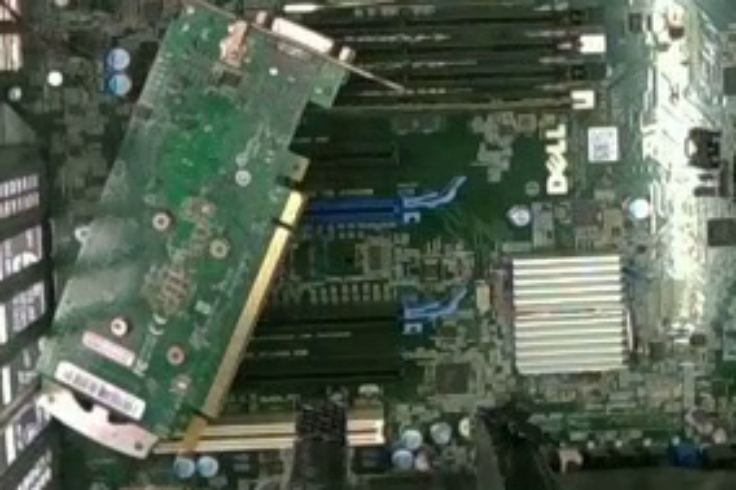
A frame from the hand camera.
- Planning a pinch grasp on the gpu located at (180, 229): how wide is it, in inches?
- Maybe 2.6 inches.
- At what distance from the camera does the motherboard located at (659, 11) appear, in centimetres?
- Approximately 38.9 centimetres.
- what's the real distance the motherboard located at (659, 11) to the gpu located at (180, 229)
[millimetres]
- Close to 196 millimetres.
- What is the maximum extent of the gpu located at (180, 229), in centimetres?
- Probably 14.7 centimetres.
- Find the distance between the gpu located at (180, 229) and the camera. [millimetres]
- It's roughly 358 millimetres from the lens.
